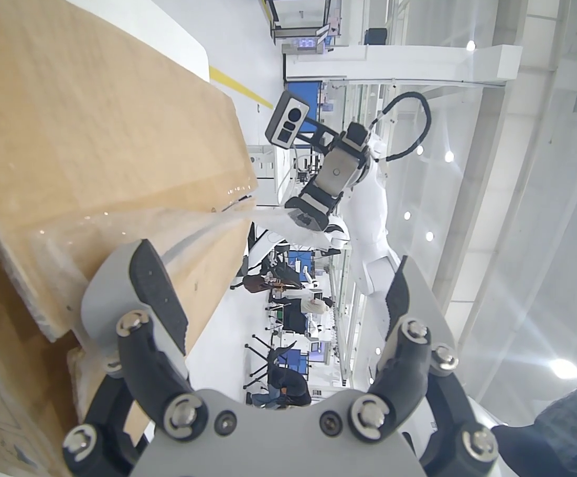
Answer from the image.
Give me the depth of the point at (3, 283). Answer: about 7.8 cm
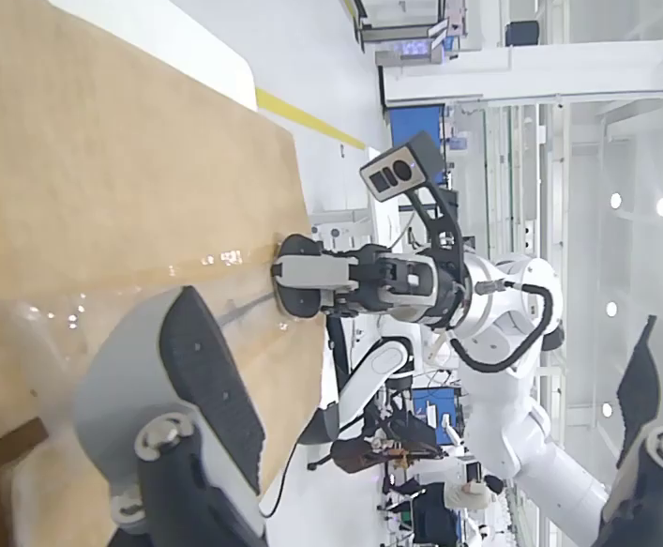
Give me the depth of the point at (29, 85). Answer: about 14.1 cm
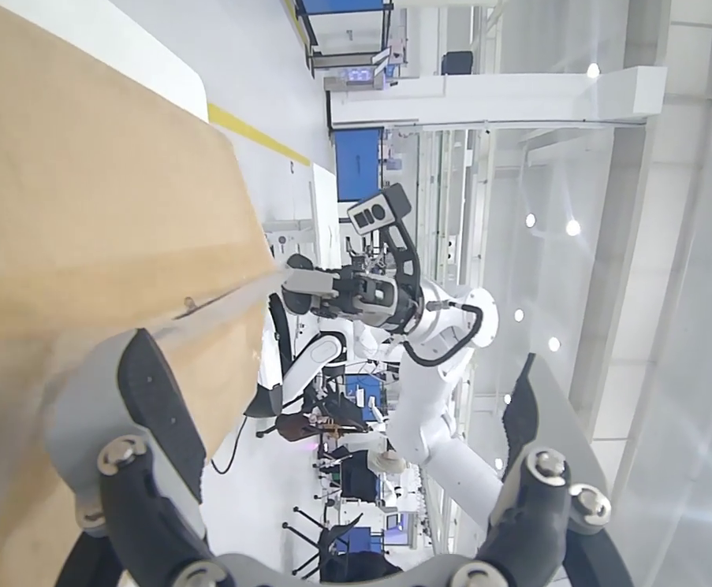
Give me the depth of the point at (305, 280). Answer: about 36.3 cm
